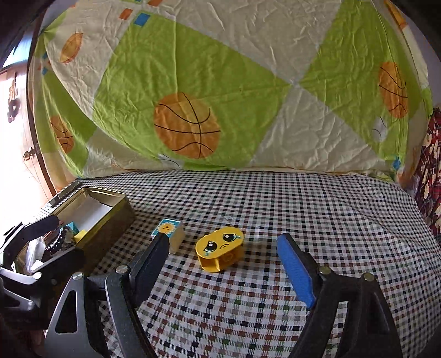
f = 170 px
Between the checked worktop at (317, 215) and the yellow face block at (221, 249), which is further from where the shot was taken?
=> The checked worktop.
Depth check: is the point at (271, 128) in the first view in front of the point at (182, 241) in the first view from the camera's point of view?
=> No.
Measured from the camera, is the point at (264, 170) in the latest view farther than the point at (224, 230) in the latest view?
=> Yes.
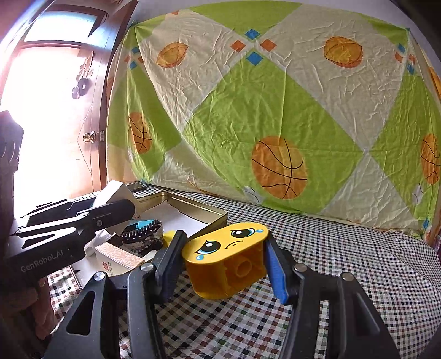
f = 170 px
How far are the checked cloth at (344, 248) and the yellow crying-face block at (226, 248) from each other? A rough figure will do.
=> Approximately 335 millimetres.
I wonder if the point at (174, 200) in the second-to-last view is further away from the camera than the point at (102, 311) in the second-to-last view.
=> Yes.
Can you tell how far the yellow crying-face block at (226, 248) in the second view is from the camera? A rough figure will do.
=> Approximately 97 millimetres.
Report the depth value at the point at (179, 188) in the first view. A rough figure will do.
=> Approximately 375 millimetres.
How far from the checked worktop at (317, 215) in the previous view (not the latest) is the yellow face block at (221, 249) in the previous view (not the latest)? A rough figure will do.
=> Approximately 182 millimetres.
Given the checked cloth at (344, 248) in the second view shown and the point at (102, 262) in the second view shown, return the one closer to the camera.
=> The point at (102, 262) in the second view shown.
